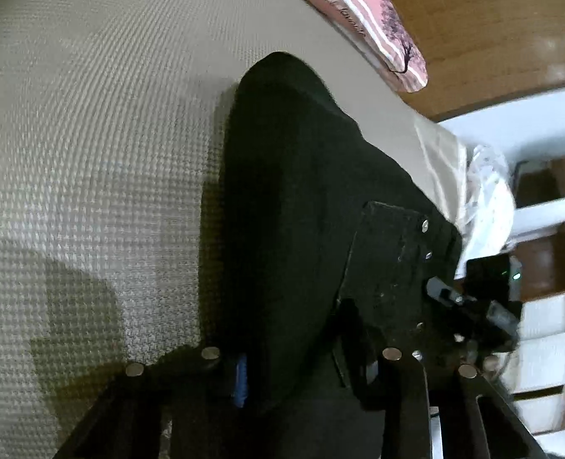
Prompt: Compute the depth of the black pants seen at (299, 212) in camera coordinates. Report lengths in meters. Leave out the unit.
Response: 0.099

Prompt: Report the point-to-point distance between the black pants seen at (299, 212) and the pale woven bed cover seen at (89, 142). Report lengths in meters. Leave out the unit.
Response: 0.095

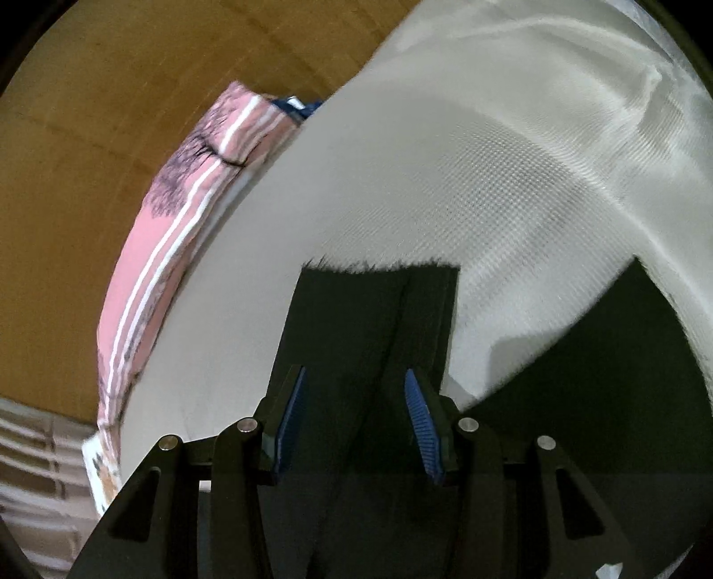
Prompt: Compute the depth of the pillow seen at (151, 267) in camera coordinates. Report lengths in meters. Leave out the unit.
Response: 0.299

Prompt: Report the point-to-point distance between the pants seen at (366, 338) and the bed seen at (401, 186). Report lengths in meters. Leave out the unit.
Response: 0.104

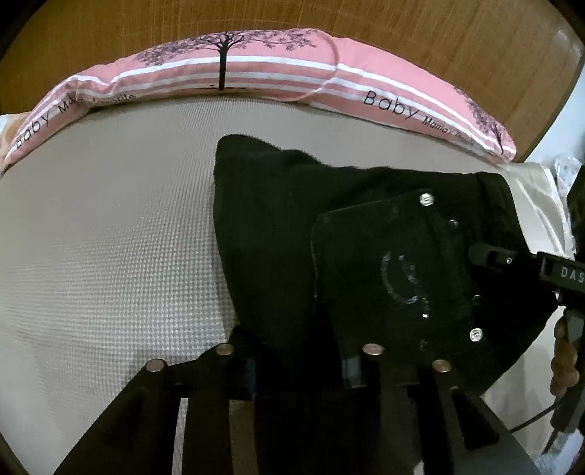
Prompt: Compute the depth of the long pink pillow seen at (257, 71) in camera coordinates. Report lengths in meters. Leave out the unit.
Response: 0.228

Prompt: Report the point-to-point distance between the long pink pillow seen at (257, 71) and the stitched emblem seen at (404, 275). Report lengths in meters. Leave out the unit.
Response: 0.270

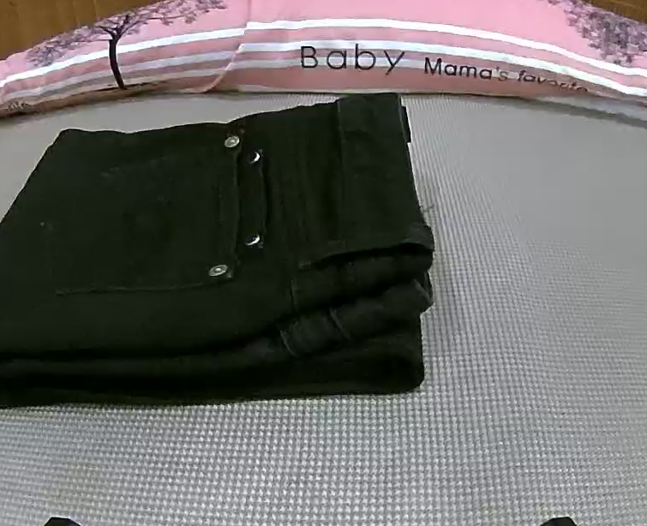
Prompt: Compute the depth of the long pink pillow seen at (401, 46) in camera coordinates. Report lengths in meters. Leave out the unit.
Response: 0.462

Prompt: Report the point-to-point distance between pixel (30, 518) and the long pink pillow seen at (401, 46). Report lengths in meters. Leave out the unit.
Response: 0.461

